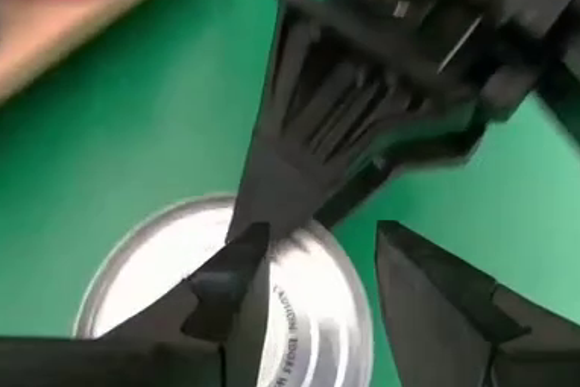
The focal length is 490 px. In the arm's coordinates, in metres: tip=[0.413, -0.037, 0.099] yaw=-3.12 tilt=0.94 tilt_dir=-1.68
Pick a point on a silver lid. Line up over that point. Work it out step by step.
Silver lid: pixel (157, 278)
Where the gripper would land: (293, 296)
Gap right in the picture: about -0.040 m
Gap up in the picture: about 0.006 m
Picture right, in the arm's axes = (cos(yaw), sin(yaw)) = (cos(-3.12), sin(-3.12)) = (-1.000, -0.022)
Picture up, in the arm's axes = (-sin(yaw), cos(yaw)) = (0.022, -1.000)
Move = gap right * picture right + gap up * picture up = -0.040 * (-1.000, -0.022) + 0.006 * (0.022, -1.000) = (0.040, -0.005) m
Goal = tip + move = (0.413, -0.037) + (0.040, -0.005) = (0.453, -0.042) m
Distance to move = sqrt(0.040^2 + (-0.005)^2) = 0.040 m
Lined up before the move (within 0.02 m)? 0.040 >= 0.02, so no
